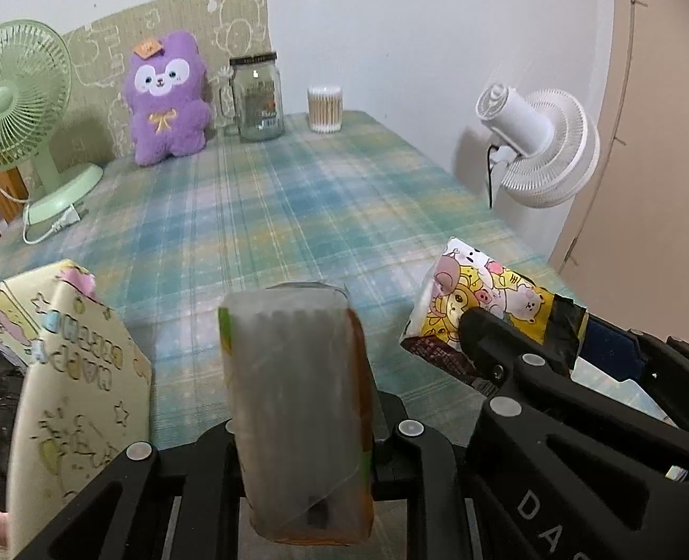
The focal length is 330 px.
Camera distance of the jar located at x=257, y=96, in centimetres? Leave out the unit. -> 42.1
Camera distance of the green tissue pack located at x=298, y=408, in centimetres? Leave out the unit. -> 6.1
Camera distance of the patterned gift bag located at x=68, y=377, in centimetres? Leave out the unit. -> 8.9
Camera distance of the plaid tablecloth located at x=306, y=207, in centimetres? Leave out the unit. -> 32.3
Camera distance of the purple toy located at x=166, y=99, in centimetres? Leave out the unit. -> 38.2
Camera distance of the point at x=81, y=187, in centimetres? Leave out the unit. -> 38.1
